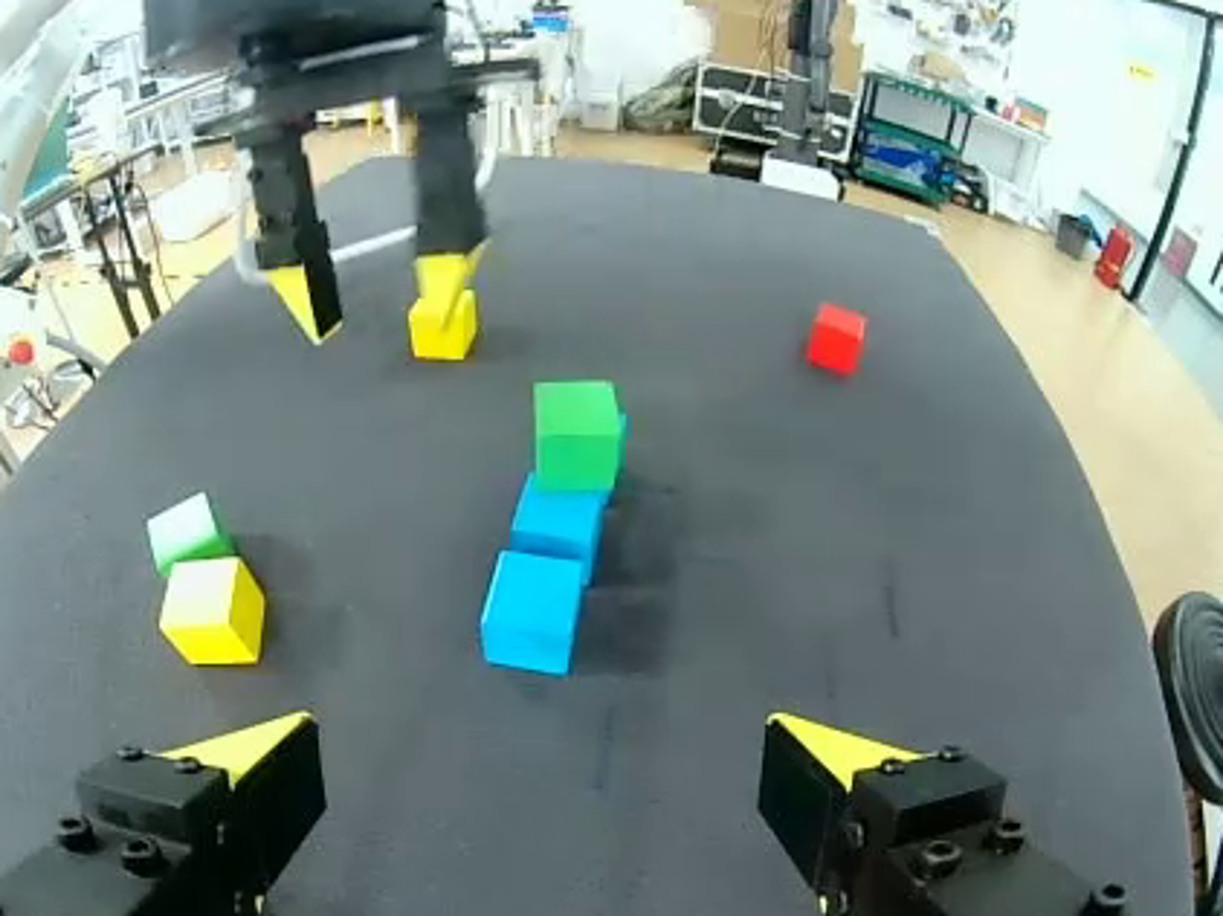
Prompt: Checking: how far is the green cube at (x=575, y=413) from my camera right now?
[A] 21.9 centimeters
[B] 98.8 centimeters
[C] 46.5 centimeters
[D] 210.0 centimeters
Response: [A] 21.9 centimeters

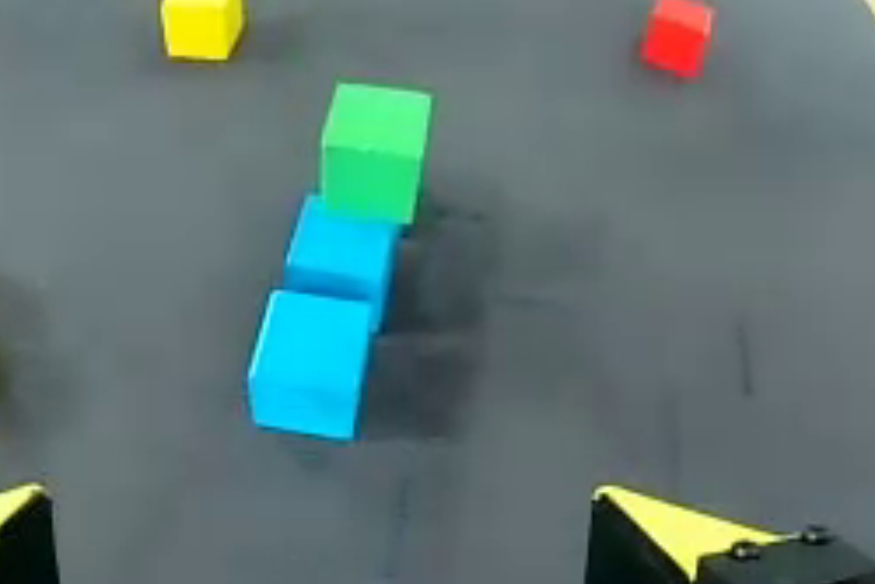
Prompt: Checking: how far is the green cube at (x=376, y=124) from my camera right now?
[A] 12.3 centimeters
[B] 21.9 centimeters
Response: [B] 21.9 centimeters

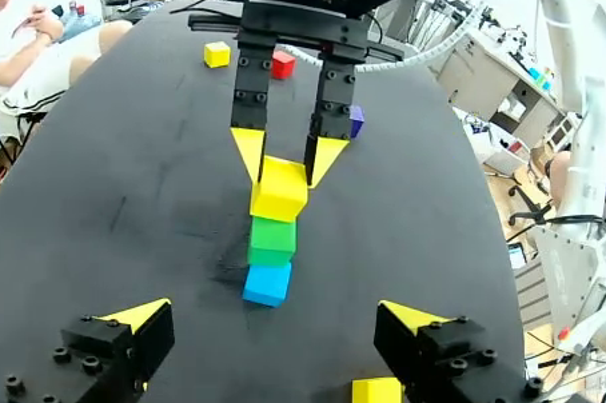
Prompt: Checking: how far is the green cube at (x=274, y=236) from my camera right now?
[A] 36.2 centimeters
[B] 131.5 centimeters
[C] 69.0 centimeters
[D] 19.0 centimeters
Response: [D] 19.0 centimeters

